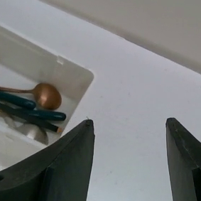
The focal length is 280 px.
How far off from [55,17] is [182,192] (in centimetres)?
55.0

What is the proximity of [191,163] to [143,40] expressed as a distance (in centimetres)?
54.9

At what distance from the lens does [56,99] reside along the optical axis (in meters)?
0.485

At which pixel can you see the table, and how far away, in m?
[145, 101], 0.544 m

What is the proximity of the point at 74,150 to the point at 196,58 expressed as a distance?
0.550 meters

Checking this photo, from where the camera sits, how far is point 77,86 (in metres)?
0.474

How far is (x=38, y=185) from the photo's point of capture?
7.5 cm

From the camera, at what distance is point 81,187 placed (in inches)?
4.74

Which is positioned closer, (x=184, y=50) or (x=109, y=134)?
(x=109, y=134)

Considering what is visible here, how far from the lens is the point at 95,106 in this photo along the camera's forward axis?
1.681 feet

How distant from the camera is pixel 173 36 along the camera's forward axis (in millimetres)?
572

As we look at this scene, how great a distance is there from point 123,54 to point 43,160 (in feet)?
1.682

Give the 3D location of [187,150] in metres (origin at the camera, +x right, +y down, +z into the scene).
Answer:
(0.030, 0.017, 0.094)

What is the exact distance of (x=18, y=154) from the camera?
0.404 metres

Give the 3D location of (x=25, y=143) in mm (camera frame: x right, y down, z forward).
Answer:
(-91, 52, 363)

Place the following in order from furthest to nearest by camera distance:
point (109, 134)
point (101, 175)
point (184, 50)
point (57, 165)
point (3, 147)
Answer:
point (184, 50) → point (109, 134) → point (101, 175) → point (3, 147) → point (57, 165)

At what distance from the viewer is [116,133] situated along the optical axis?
1.627 ft

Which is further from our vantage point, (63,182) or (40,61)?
(40,61)
